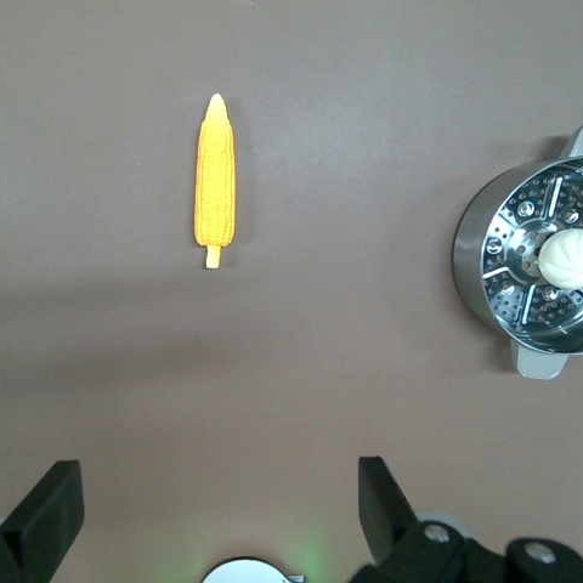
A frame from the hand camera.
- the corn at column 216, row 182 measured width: 47 millimetres
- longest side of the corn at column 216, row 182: 207 millimetres
